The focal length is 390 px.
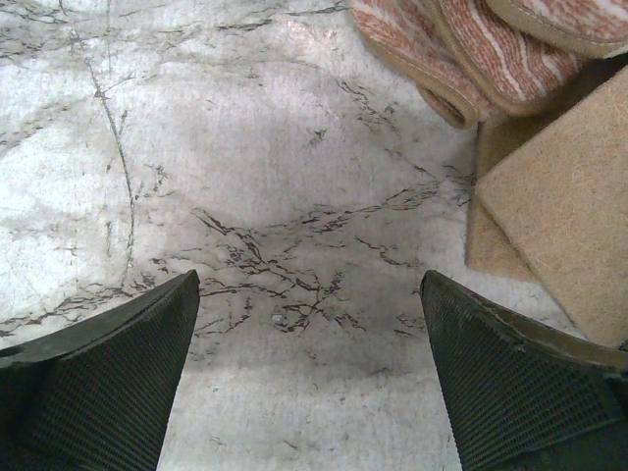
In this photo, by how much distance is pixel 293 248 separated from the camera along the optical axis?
185mm

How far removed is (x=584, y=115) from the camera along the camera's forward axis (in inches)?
6.02

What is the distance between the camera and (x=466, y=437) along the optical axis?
0.11 m

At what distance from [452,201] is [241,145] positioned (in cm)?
11.1

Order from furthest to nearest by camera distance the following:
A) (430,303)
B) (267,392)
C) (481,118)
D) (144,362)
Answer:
1. (481,118)
2. (267,392)
3. (430,303)
4. (144,362)

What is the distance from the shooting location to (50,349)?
75 mm

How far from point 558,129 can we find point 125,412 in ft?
0.59

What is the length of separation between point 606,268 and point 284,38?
7.76 inches

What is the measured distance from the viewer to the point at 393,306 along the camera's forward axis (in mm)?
180

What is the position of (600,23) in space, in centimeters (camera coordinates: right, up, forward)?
(11.0, 8.3, 14.8)

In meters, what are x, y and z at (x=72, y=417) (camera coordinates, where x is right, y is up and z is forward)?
(-0.045, -0.033, 0.071)

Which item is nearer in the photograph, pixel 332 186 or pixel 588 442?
pixel 588 442

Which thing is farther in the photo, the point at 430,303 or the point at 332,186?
the point at 332,186

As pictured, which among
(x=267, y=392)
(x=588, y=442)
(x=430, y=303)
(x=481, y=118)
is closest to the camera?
(x=588, y=442)

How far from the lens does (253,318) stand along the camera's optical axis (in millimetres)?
176

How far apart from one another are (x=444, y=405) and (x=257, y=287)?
0.10m

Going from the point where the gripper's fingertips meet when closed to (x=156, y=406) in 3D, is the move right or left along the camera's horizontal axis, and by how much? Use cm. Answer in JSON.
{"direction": "left", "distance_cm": 4.0}

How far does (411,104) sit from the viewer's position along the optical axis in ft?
0.69

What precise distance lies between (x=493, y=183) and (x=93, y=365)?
156mm

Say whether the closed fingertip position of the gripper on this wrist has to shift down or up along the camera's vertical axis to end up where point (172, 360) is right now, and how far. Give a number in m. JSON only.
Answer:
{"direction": "down", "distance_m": 0.021}

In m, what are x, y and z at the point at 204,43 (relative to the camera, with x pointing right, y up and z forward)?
(-0.062, 0.108, 0.213)

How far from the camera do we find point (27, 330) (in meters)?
0.17

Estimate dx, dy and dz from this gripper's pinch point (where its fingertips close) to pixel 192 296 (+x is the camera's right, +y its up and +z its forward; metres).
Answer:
(-0.040, -0.004, -0.007)

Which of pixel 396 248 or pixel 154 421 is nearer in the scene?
pixel 154 421

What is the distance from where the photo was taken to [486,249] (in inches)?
7.14

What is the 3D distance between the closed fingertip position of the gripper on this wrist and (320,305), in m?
0.03

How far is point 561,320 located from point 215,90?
0.21 metres
